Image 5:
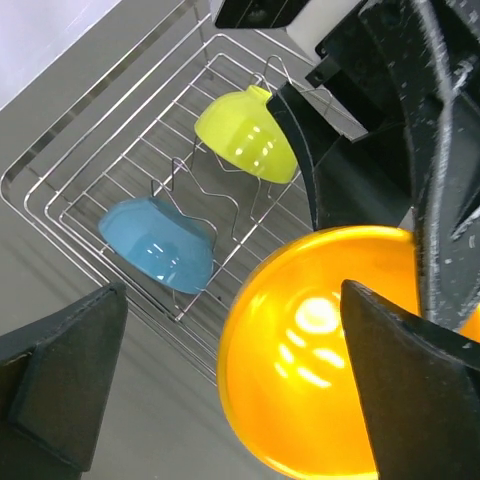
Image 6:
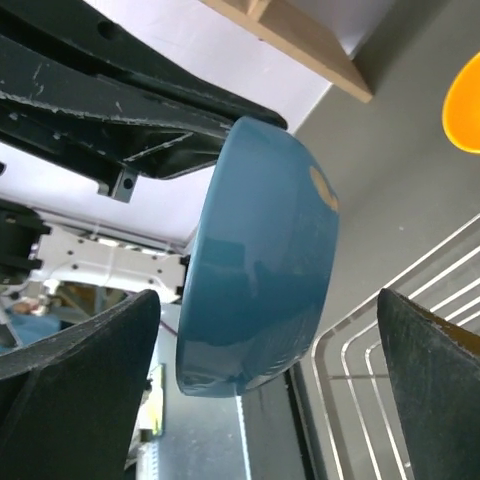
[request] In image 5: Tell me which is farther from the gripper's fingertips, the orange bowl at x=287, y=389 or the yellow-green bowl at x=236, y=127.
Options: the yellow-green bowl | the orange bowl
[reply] the yellow-green bowl
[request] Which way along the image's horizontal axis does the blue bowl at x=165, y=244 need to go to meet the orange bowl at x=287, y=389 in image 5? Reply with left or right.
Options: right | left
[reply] right
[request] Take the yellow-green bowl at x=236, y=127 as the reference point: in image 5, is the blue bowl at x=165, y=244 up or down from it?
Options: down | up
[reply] down
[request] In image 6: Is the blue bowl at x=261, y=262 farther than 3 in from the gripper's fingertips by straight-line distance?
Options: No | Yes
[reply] No
